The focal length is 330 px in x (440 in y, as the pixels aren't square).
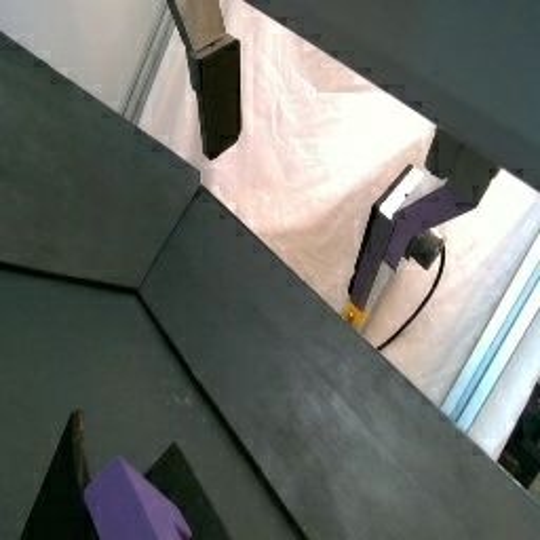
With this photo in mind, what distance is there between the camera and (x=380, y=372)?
432 mm

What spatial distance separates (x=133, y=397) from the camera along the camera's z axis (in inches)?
13.42

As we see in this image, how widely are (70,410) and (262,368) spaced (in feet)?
0.73

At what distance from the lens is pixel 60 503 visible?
6.89 inches

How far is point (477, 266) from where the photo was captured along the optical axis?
0.48 meters

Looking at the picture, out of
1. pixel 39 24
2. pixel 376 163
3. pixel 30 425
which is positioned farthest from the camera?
pixel 39 24

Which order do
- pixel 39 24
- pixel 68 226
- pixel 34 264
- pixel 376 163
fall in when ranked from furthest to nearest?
pixel 39 24, pixel 376 163, pixel 68 226, pixel 34 264

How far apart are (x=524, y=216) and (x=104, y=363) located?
571 millimetres

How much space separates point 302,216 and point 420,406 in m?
0.31

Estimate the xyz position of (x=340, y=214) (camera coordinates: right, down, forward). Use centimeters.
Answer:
(13.5, -7.7, 57.9)

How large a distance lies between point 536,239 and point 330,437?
0.36 m

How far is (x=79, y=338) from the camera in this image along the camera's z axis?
356 millimetres

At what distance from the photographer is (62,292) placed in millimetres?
398

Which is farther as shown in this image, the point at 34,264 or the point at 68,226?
the point at 68,226

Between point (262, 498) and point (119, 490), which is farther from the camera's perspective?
point (262, 498)

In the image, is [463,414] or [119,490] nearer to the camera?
[119,490]

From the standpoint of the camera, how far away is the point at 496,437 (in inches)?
17.36

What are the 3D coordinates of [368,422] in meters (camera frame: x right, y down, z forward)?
(0.125, 0.135, 0.393)

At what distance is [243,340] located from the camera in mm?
454

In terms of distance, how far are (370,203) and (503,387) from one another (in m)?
0.27

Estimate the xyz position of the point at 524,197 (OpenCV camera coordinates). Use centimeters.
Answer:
(37.6, -8.1, 47.2)

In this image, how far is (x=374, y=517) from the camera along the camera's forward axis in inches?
13.33

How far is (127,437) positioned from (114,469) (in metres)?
0.15
